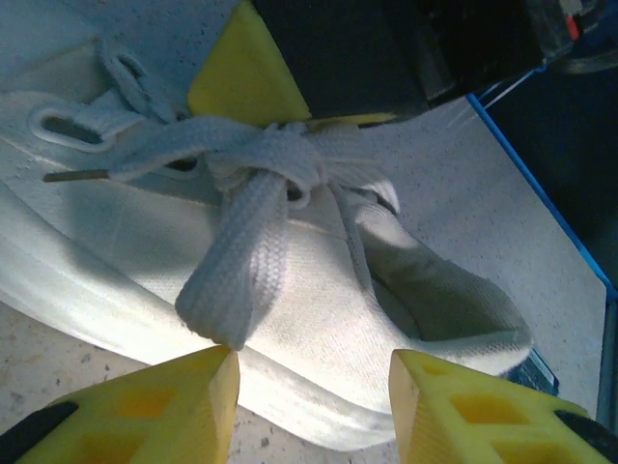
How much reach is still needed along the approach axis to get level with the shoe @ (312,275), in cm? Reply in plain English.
Along the gripper's pointing direction, the shoe @ (312,275) lies ahead of the fingertips by 2.4 centimetres.
